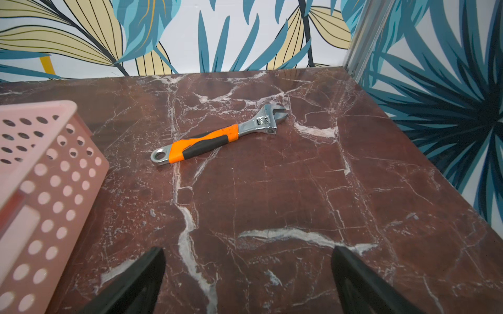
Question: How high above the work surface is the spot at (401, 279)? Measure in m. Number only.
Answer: 0.000

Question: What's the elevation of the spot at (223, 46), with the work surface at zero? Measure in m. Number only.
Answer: 0.034

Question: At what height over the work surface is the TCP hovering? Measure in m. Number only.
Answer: 0.075

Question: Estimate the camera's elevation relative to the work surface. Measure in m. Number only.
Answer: 0.180

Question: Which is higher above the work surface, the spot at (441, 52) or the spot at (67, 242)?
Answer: spot at (441, 52)

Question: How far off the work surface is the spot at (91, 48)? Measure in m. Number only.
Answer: 0.041

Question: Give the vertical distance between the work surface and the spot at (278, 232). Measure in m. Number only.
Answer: 0.000

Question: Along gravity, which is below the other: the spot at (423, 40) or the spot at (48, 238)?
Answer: spot at (48, 238)

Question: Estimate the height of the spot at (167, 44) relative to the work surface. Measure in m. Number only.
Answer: 0.042

